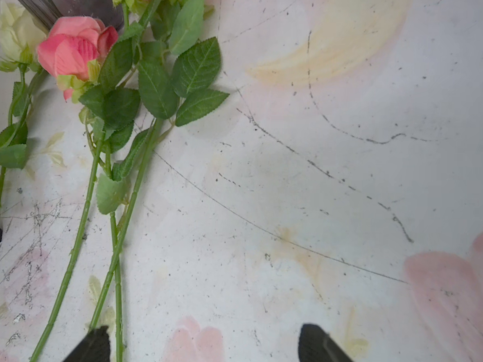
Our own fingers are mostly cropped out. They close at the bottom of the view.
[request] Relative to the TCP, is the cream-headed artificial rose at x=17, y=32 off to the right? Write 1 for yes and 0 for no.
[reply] 0
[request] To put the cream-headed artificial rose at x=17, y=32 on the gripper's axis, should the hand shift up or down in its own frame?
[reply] up
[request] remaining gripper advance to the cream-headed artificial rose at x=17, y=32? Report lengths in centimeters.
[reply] 25.9 cm
